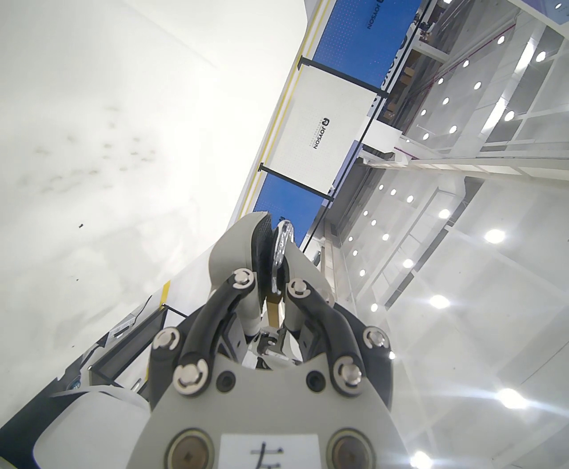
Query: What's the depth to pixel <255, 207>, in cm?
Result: roughly 335.6 centimetres
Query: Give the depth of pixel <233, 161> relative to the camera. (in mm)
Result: roughly 463 millimetres
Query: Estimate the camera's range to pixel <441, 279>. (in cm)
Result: roughly 434.9 centimetres
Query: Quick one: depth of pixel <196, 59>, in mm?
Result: roughly 217 millimetres
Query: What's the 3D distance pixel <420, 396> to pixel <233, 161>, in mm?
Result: roughly 5538 millimetres
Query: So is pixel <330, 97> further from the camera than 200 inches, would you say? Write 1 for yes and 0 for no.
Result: 0
